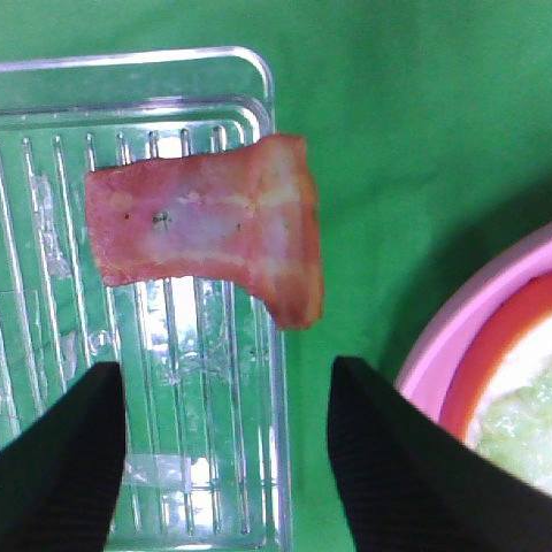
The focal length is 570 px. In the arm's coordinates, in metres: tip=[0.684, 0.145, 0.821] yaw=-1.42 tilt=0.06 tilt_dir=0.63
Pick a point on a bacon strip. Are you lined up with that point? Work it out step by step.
Bacon strip: at (229, 215)
Going straight down, the gripper lands at: (225, 277)
Error right in the image ≈ 0.000 m
Error up in the image ≈ 0.021 m
Image right, in the arm's axes = (cos(yaw), sin(yaw)) = (cos(-1.42), sin(-1.42)) = (0.150, -0.989)
Image up, in the arm's axes = (-sin(yaw), cos(yaw)) = (0.989, 0.150)
Move = error right × image right + error up × image up = 0.000 × (0.150, -0.989) + 0.021 × (0.989, 0.150) = (0.021, 0.003) m
Goal = tip + move = (0.684, 0.145) + (0.021, 0.003) = (0.705, 0.148) m
Distance to move = √(0.021² + 0.003²) = 0.021 m
Lined up (within 0.02 m)? 0.021 ≥ 0.02, so no
